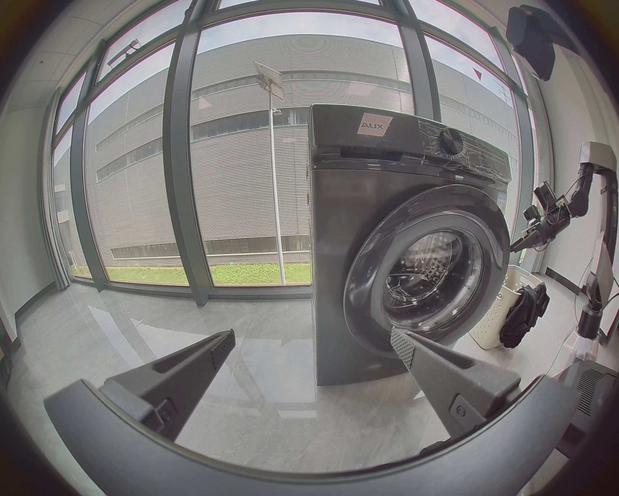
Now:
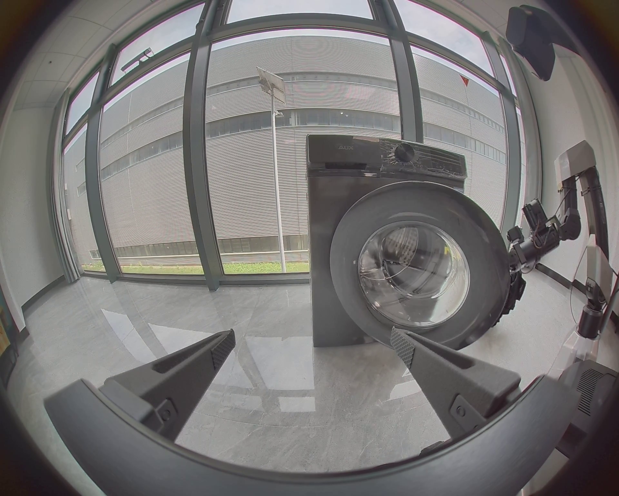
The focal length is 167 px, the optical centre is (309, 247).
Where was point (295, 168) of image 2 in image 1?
[294, 168]
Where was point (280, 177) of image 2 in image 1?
[278, 177]
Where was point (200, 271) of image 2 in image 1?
[187, 283]
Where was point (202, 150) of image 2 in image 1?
[185, 147]
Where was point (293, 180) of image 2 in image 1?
[291, 179]
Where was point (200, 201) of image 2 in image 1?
[183, 204]
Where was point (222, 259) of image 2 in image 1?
[211, 270]
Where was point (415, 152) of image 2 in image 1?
[463, 141]
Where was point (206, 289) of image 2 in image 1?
[194, 304]
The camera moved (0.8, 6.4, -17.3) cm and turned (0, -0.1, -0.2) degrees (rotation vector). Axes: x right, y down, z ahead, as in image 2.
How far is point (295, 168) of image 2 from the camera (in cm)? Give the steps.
Match in image 1: (294, 168)
Lens distortion: small
With the camera's turn undone = (294, 168) rotated by (0, 0.1, 0.2) degrees = (295, 168)
Parallax in x = 295 - 295 = 0 px, too small to triangulate
Depth ≈ 104.6 cm
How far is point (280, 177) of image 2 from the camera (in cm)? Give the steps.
Match in image 1: (278, 177)
Lens distortion: small
With the camera's turn undone = (278, 177) rotated by (0, 0.1, 0.2) degrees = (279, 177)
Parallax in x = 279 - 280 = -1 px, too small to triangulate
Depth ≈ 106.5 cm
